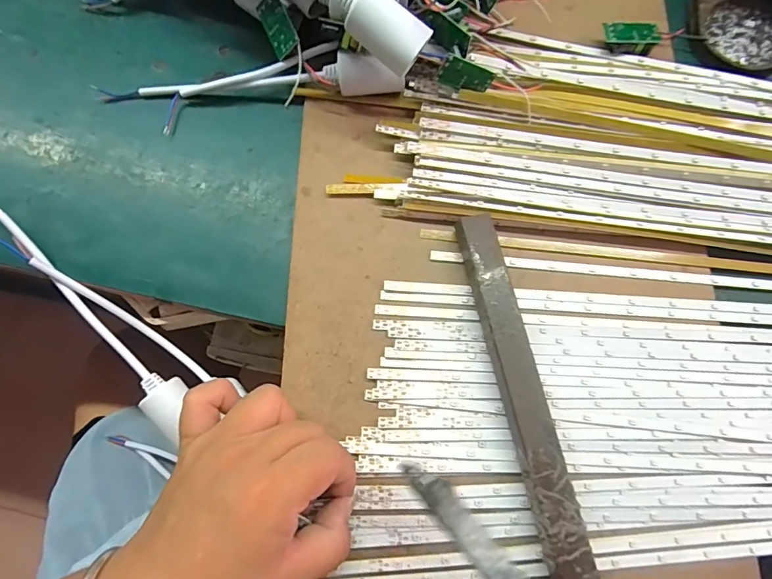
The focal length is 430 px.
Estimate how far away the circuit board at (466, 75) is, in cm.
27.6
